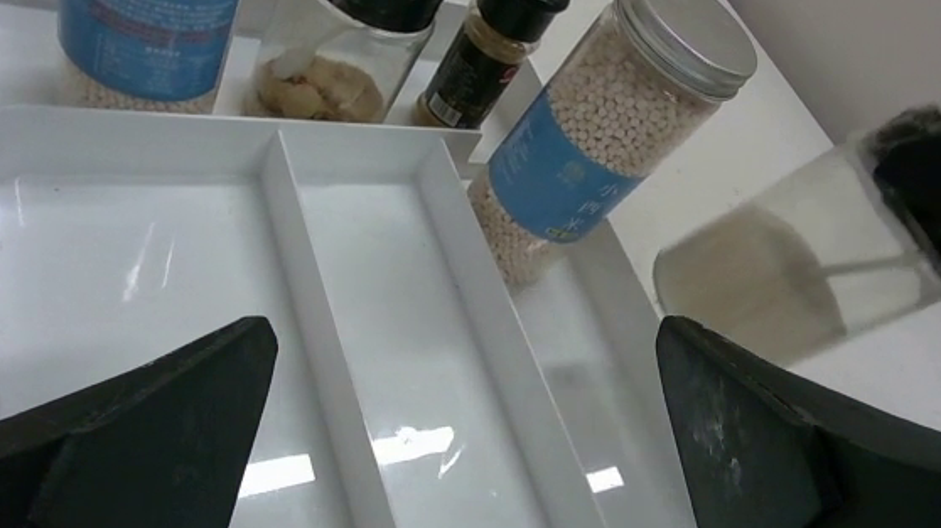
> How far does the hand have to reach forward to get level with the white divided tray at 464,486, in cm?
1.4 cm
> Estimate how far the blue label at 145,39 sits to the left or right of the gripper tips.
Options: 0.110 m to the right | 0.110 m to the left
0.110 m to the left
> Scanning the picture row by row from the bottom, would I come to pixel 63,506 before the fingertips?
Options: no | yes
yes
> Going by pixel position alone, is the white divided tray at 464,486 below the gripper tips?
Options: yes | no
yes
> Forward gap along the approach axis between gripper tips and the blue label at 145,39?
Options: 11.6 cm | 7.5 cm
11.6 cm
